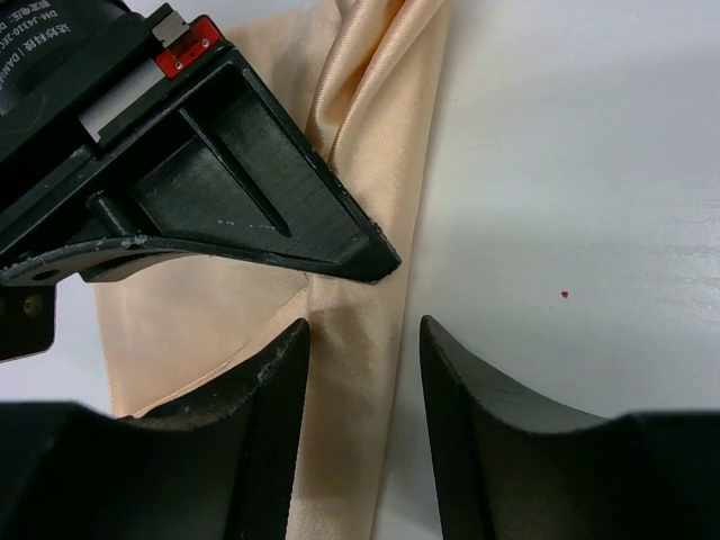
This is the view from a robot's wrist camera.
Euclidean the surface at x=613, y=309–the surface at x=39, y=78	7.0in
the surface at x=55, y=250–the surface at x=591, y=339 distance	6.3in
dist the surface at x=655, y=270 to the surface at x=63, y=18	7.4in
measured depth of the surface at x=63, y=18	5.4in
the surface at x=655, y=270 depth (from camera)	4.5in
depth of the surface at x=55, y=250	5.3in
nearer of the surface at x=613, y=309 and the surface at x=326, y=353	the surface at x=613, y=309
